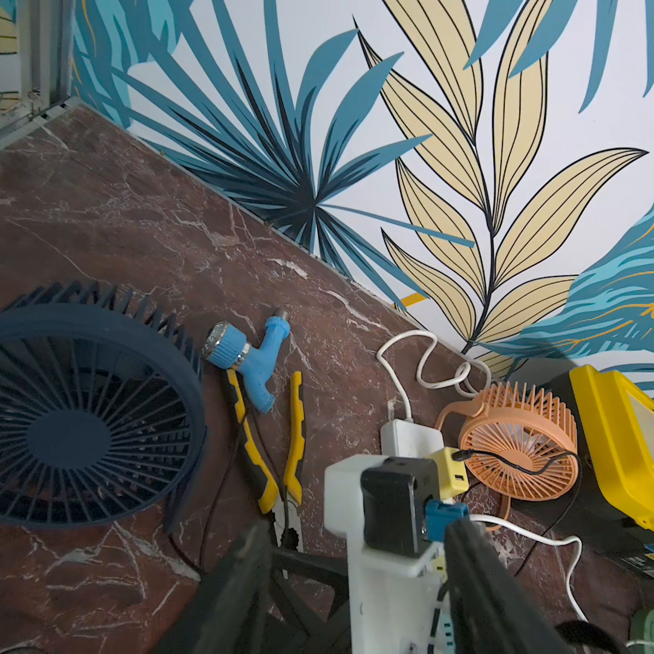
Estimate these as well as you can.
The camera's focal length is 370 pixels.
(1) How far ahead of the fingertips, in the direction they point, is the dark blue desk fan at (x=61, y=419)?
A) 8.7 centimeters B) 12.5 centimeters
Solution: A
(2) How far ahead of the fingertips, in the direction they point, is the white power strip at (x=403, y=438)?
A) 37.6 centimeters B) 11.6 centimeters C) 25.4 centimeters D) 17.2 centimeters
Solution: C
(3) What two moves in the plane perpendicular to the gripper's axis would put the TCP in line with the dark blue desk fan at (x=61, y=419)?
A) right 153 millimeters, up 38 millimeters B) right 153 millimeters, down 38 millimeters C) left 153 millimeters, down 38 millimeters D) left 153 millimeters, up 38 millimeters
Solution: C
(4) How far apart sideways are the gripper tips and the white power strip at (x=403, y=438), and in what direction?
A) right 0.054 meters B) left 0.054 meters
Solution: A
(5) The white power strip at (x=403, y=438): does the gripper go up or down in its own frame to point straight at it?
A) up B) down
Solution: B
